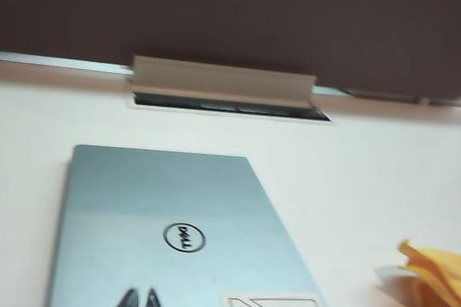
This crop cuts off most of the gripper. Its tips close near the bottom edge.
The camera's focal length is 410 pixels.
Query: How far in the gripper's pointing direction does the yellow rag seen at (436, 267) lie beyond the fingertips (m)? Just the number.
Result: 0.213
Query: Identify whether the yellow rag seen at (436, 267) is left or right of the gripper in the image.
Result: right
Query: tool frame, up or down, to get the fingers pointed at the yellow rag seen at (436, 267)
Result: down
